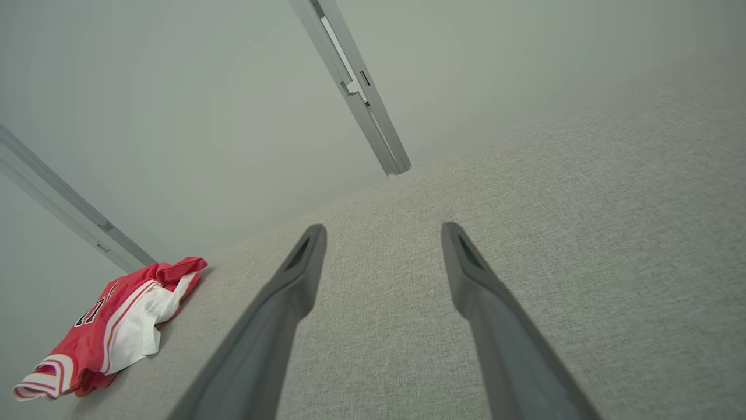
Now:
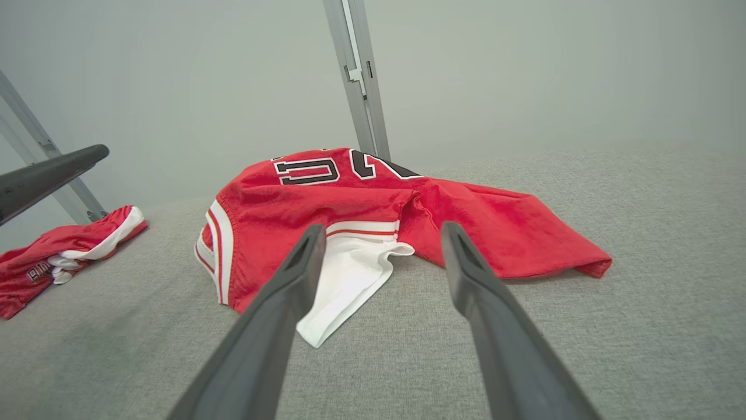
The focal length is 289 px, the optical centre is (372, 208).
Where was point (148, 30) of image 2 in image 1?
[162, 102]
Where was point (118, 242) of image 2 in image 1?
[179, 300]
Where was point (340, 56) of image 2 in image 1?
[333, 73]
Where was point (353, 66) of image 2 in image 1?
[349, 80]
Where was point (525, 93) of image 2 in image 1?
[528, 52]
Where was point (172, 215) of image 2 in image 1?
[222, 262]
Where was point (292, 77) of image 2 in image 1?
[296, 107]
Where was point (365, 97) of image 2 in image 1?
[367, 104]
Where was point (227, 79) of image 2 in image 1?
[239, 126]
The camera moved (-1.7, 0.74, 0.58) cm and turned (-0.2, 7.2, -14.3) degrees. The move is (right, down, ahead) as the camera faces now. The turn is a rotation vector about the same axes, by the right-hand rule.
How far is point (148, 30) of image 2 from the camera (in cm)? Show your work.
Same point in image 1: (162, 102)
Lens distortion: too large to triangulate
Depth by eye ≈ 64.4 cm
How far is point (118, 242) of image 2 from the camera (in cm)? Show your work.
Same point in image 1: (179, 300)
Lens distortion: too large to triangulate
Depth by eye ≈ 40.0 cm
